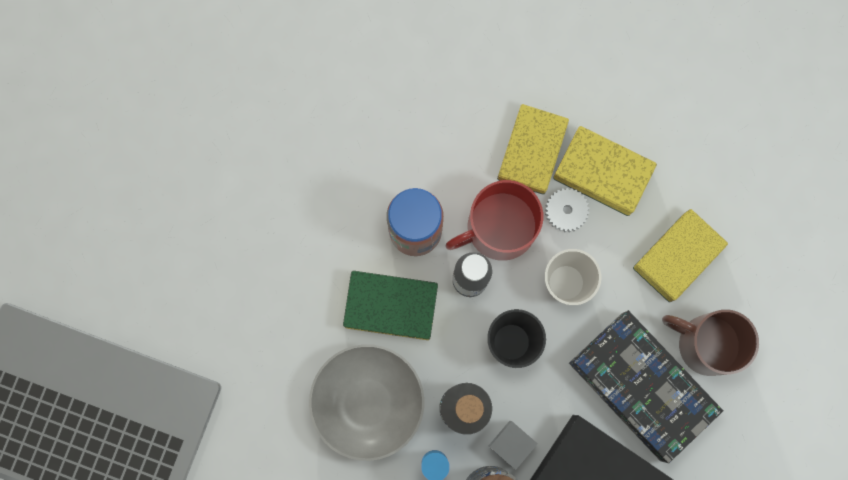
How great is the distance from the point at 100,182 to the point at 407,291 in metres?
0.428

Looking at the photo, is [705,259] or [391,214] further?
[705,259]

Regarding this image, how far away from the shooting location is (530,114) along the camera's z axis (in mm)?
1602

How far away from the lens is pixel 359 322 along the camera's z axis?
5.126 feet

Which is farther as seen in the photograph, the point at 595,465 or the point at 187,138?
the point at 187,138

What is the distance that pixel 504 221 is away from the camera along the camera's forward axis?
160.8 centimetres

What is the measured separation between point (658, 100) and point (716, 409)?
16.15 inches

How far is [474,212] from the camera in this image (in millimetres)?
1610

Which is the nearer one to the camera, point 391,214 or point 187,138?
point 391,214

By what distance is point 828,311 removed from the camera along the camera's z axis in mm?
1598

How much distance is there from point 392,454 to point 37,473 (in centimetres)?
44.6

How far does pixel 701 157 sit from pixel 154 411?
77.7cm

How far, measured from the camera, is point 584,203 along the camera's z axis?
160.1 centimetres

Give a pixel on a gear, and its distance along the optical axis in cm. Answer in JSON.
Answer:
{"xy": [575, 207], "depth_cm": 160.1}

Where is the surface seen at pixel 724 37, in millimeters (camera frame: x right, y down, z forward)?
(398, -269, 1645)

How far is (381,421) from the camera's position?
5.165 feet

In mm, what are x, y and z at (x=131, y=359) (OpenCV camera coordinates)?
(-372, 152, 1576)

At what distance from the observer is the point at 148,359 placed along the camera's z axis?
5.171 ft
